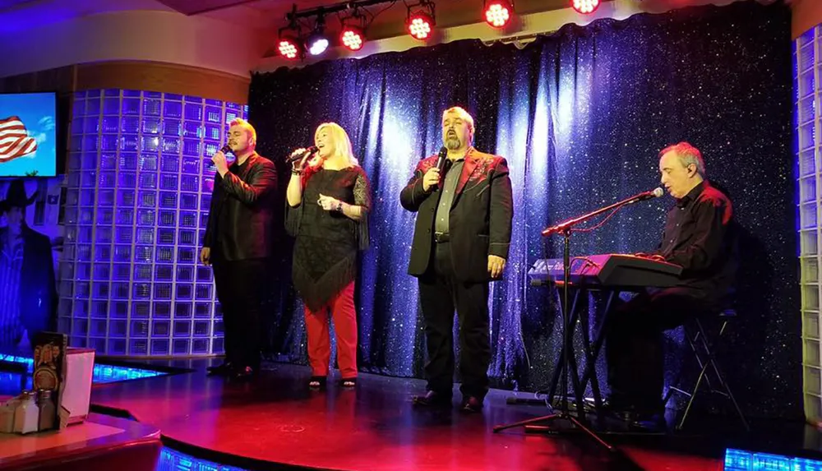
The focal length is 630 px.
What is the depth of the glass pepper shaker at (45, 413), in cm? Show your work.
Edges: (46, 390), (47, 430)
Physical span ≈ 9.9 cm
Span in pixels = √((47 - 46)² + (430 - 390)²) = 40 px
Distance = focal length × physical span / span in pixels = 630 × 9.9 / 40 = 155.9 cm
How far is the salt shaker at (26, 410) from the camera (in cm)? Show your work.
Edges: (28, 392), (25, 434)
Physical span ≈ 10.2 cm
Span in pixels = √((28 - 25)² + (434 - 392)²) = 42 px
Distance = focal length × physical span / span in pixels = 630 × 10.2 / 42 = 153.0 cm
